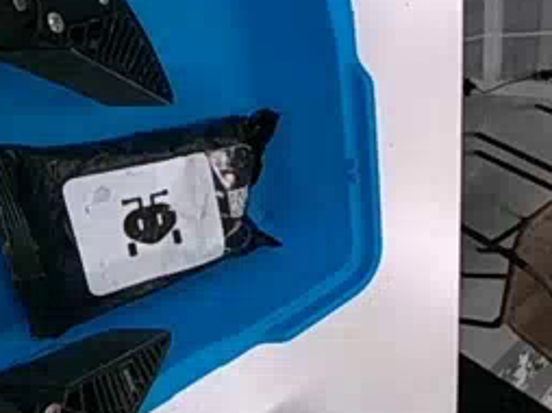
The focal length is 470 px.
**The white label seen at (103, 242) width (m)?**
roughly 0.067 m

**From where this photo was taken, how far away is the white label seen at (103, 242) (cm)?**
roughly 20.6 cm

